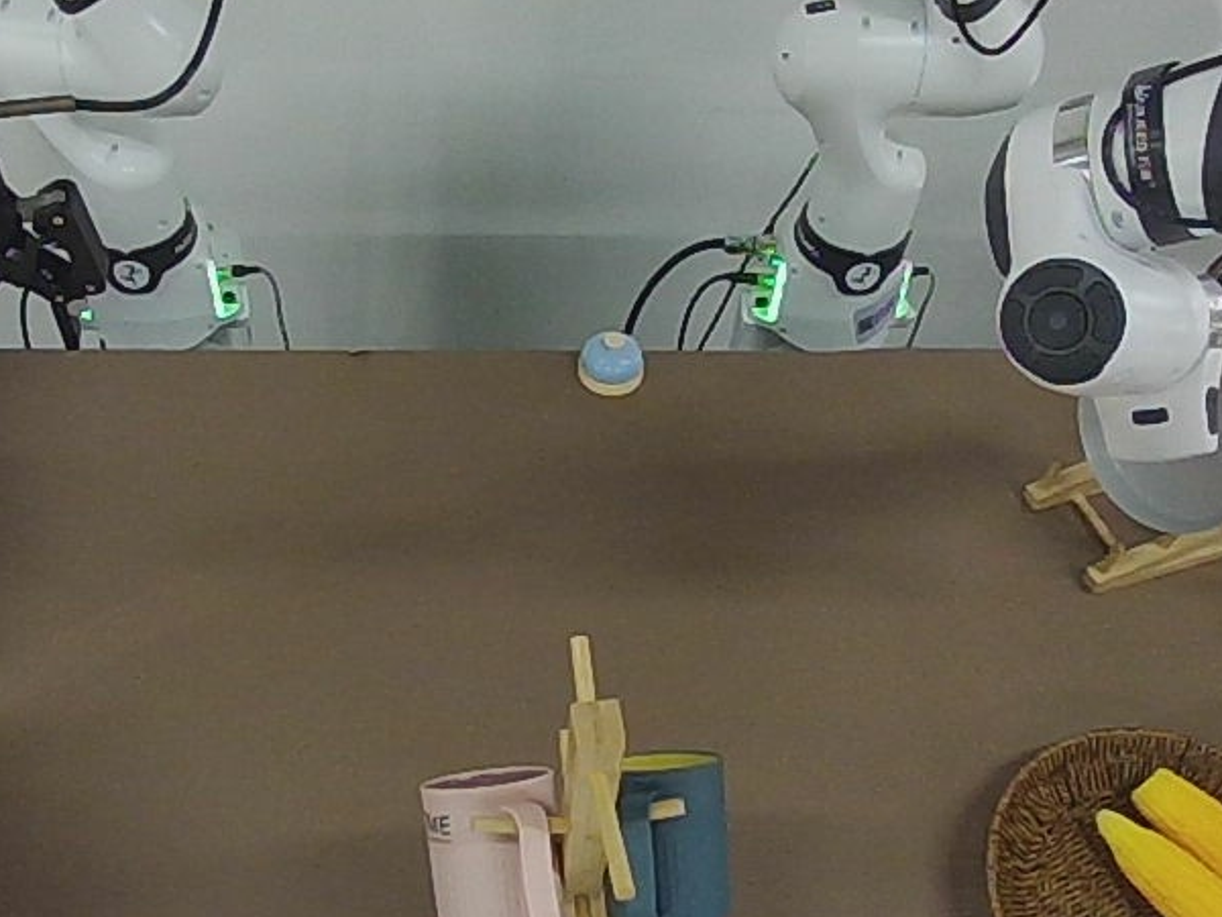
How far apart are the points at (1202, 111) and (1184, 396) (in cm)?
19.5
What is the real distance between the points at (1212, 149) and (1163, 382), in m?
0.160
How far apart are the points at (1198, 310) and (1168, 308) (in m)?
0.064
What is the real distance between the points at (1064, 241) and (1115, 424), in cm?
17.9
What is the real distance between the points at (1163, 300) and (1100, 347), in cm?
5.3
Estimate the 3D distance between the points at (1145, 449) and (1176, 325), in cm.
12.4
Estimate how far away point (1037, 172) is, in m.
0.728
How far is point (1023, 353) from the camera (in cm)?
72.3
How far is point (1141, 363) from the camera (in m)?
0.711
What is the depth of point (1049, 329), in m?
0.709
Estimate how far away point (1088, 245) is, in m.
0.698
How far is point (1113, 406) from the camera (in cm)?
82.7
